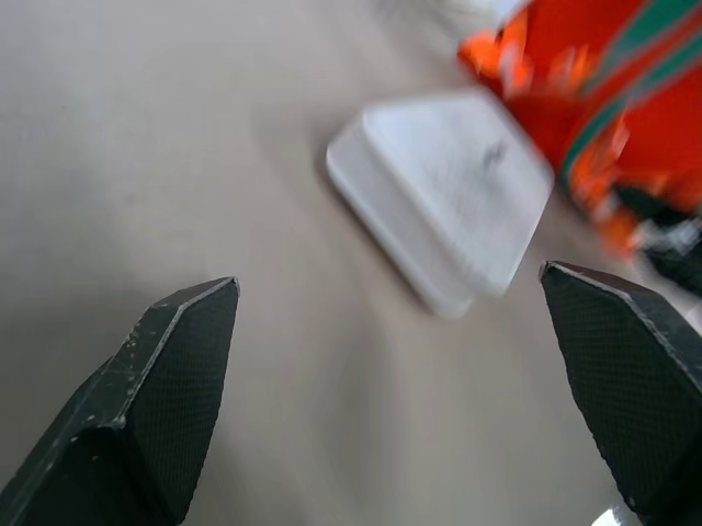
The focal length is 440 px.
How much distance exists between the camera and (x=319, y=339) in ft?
0.416

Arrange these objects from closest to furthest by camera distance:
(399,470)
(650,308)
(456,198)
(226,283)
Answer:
(650,308), (226,283), (399,470), (456,198)

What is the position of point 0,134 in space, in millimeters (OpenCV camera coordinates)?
(-82, -30, 99)

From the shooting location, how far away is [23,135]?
10.3 cm

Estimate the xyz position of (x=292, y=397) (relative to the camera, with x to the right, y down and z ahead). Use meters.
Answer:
(-0.015, 0.034, 0.111)

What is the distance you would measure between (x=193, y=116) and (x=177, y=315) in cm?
9.4

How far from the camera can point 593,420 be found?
77 mm

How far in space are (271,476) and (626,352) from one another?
0.075m

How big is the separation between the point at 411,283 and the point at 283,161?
67 mm

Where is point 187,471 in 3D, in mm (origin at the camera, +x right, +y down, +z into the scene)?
(-27, 34, 70)

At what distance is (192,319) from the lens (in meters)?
0.074

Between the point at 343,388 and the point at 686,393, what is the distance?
0.272 ft

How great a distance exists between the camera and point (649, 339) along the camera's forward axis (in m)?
0.063

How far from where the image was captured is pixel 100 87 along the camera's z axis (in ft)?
0.407

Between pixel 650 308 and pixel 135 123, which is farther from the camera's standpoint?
pixel 135 123

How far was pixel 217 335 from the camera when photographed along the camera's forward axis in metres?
0.086

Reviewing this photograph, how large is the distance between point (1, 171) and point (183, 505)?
8.3 centimetres

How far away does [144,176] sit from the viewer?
118mm

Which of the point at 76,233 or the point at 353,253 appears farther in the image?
the point at 353,253

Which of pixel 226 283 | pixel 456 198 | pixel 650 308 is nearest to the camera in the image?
pixel 650 308

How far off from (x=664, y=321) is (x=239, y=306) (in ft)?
0.300

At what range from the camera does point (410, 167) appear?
15.2 cm

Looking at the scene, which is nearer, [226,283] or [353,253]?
[226,283]
